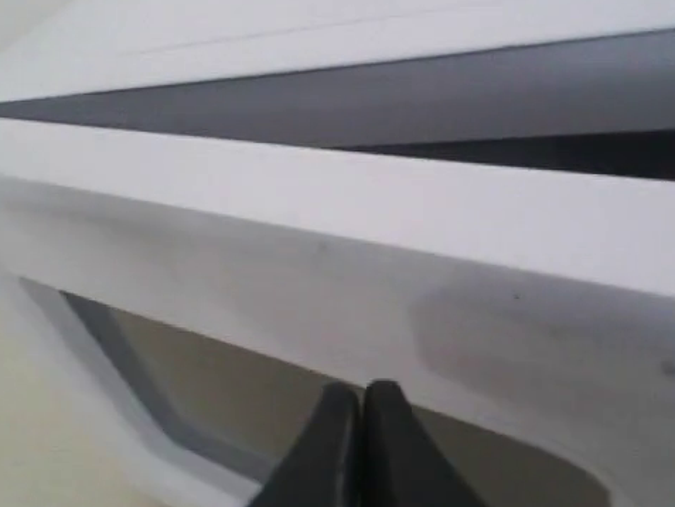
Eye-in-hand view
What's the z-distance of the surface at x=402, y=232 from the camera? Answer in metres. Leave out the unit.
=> 0.124
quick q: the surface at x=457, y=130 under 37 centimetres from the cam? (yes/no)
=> yes
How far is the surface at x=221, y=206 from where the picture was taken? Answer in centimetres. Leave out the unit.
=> 15.3
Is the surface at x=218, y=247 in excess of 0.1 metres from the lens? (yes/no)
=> yes
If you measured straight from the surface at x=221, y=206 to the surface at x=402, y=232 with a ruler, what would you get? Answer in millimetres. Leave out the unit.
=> 47
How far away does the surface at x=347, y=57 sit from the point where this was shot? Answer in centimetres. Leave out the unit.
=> 21.3
